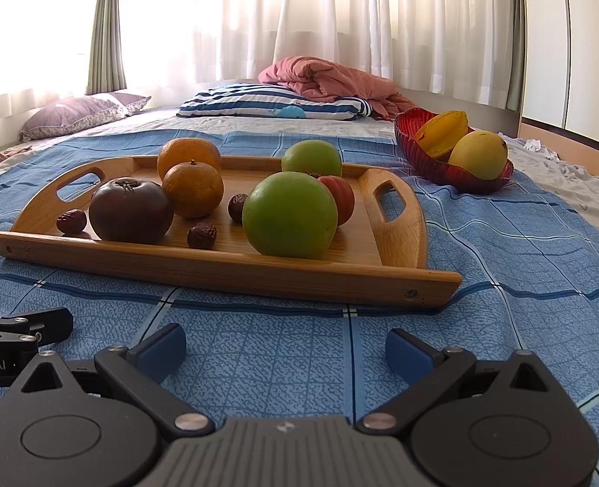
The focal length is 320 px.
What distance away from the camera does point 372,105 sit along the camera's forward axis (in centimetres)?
125.8

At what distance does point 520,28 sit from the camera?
3.866 feet

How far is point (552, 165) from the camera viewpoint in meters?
0.734

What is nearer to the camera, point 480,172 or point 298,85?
point 480,172

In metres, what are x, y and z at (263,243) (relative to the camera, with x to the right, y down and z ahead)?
(-0.022, 0.000, 0.200)

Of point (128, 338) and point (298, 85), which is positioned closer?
point (128, 338)

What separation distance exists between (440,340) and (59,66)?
6.160 feet

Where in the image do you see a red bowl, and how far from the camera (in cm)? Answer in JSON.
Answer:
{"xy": [455, 175], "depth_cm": 42.3}

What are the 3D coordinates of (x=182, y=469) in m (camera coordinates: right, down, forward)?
(-0.019, 0.037, 0.041)

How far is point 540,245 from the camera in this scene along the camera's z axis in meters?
0.277

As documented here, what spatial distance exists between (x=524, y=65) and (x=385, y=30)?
0.809 metres

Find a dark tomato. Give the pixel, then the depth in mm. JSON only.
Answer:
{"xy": [131, 210], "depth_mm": 204}

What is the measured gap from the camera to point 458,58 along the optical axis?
1389mm

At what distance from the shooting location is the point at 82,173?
31.8cm

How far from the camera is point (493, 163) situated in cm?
39.8

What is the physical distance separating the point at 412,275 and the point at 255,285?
0.306 feet

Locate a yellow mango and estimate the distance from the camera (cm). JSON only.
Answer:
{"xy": [480, 154], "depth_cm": 40.3}

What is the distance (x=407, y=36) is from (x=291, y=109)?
36.01 inches

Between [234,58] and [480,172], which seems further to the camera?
[234,58]

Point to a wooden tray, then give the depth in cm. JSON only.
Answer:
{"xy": [222, 270], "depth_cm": 18.8}

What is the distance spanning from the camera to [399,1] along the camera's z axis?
1.283m
